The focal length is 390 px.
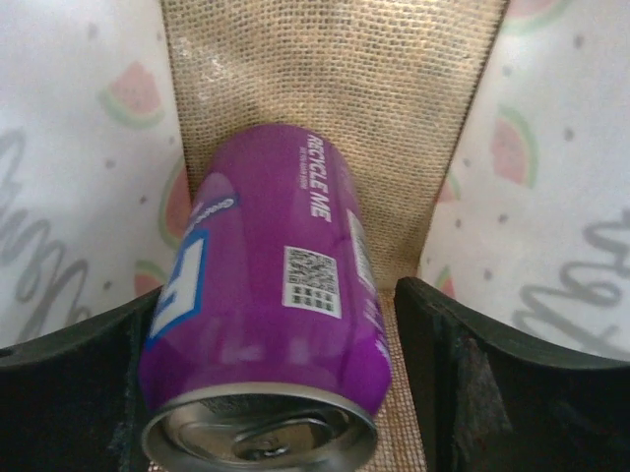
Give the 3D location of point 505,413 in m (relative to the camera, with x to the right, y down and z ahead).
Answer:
(0.035, 0.032, 0.070)

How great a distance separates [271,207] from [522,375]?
78mm

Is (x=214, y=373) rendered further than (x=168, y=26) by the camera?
No

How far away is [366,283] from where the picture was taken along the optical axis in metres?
0.11

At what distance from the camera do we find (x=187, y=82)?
5.71 inches

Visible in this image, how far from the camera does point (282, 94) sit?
14.8 centimetres

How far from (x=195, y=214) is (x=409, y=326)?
0.267 ft

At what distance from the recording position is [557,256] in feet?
0.37

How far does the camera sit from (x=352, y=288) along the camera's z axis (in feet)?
0.34

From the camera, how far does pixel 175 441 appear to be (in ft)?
0.30

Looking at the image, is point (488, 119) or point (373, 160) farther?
point (373, 160)

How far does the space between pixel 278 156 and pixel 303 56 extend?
0.04m

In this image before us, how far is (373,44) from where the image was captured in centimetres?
13.7

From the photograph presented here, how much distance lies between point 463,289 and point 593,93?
0.265 feet

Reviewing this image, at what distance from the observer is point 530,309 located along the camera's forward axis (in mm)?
121

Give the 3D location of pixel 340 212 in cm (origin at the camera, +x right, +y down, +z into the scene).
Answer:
(0.8, -0.9, 12.9)

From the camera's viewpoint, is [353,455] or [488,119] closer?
[353,455]

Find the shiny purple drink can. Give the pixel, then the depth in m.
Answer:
[266,295], 0.090 m
